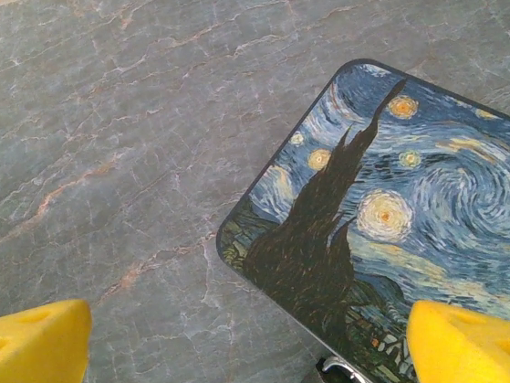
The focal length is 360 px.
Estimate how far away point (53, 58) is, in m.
0.38
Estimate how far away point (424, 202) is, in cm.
15.3
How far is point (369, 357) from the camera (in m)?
0.14
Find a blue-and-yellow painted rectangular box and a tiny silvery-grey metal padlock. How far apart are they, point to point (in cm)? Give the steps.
Blue-and-yellow painted rectangular box: pixel (410, 196), depth ≈ 15.6 cm
Tiny silvery-grey metal padlock: pixel (342, 380), depth ≈ 18.1 cm
Offset across the image ≈ 9.8 cm
Depth offset = 18.1 - 15.6 = 2.5 cm
Total distance = √(offset across the image² + depth offset²) = √(9.8² + 2.5²) = 10.1 cm
